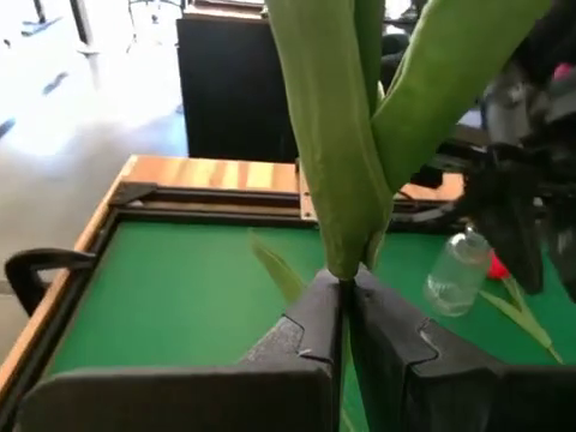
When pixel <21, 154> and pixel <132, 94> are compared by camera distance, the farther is pixel <132, 94>.
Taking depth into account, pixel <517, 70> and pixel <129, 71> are eleven feet apart.
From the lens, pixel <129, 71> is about ten feet away.
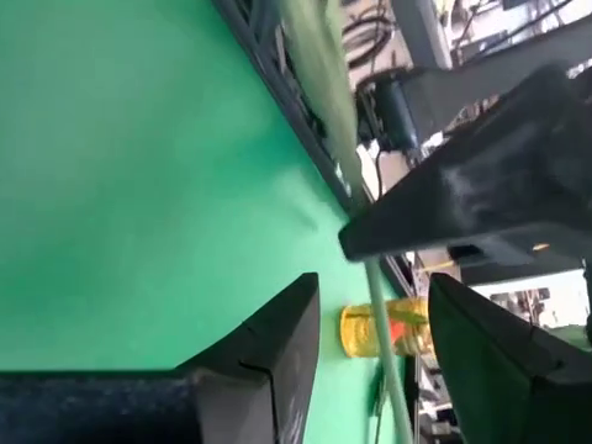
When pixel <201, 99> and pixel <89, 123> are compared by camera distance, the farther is pixel <201, 99>.
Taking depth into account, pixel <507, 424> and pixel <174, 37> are one foot apart.
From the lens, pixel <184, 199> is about one foot away.
